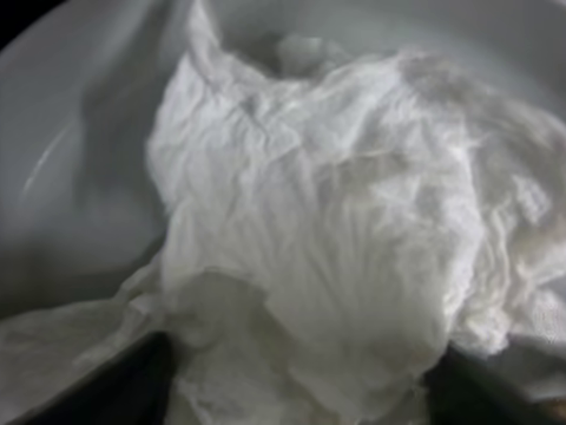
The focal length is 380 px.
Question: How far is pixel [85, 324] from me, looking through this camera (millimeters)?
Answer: roughly 106 mm

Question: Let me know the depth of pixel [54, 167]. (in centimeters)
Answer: roughly 9.5 cm

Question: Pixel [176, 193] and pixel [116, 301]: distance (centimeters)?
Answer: roughly 3.6 cm

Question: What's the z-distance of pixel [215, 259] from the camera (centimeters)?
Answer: roughly 9.9 cm

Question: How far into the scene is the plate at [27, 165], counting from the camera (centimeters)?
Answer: roughly 9.6 cm

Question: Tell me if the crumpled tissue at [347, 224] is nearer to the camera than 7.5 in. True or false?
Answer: true

